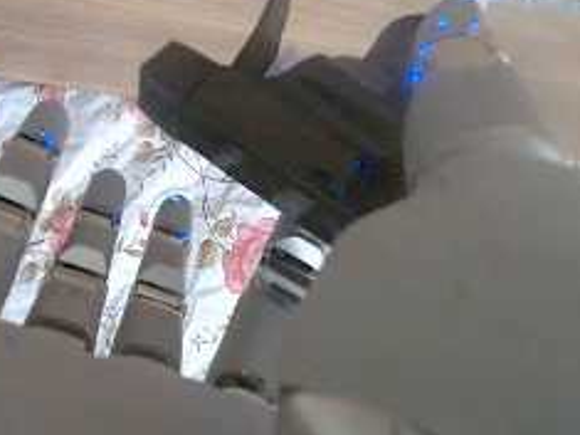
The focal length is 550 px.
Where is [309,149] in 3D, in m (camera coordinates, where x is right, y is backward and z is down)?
(0.004, -0.132, -0.015)

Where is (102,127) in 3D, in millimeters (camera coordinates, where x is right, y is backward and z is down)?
(-195, -547, -86)

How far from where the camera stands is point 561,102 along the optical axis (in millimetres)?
504

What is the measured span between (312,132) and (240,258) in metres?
0.432

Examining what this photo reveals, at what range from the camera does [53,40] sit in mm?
436

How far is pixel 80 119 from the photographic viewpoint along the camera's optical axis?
0.543m

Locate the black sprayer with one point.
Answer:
[262, 97]

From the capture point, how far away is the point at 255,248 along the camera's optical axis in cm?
56.3

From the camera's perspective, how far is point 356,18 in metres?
0.384

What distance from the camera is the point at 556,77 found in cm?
45.9

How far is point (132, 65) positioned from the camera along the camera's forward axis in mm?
477

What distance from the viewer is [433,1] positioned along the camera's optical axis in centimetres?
36.3
